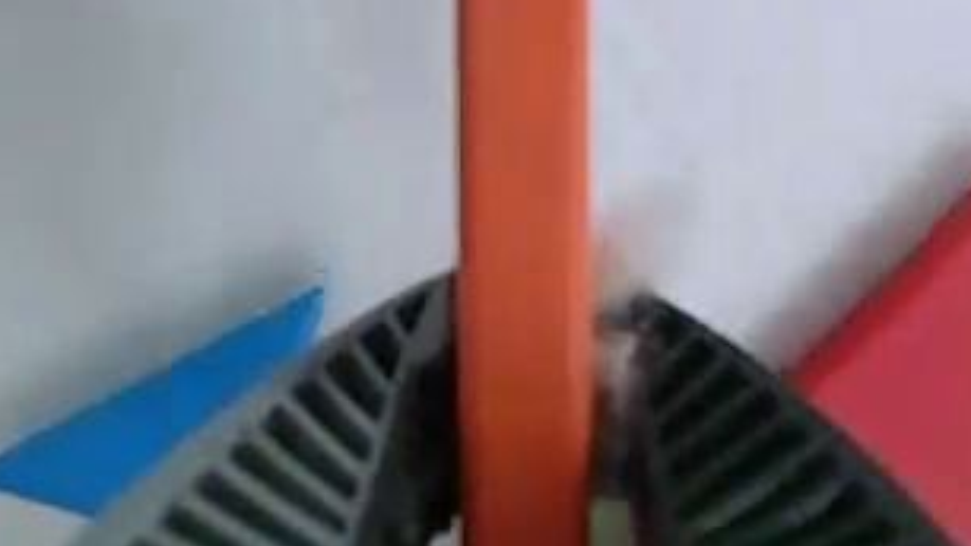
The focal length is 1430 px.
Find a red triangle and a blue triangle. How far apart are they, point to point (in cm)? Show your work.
Red triangle: at (918, 372), depth ≈ 17.5 cm
Blue triangle: at (93, 452), depth ≈ 17.4 cm
Gap in the image plane ≈ 10.0 cm
Depth gap = 17.5 − 17.4 = 0.1 cm
Total distance = √(gap in the image plane² + depth gap²) = √(10.0² + 0.1²) = 10.0 cm
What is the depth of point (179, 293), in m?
0.178
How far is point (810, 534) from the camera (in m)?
0.097
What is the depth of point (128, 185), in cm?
17.6
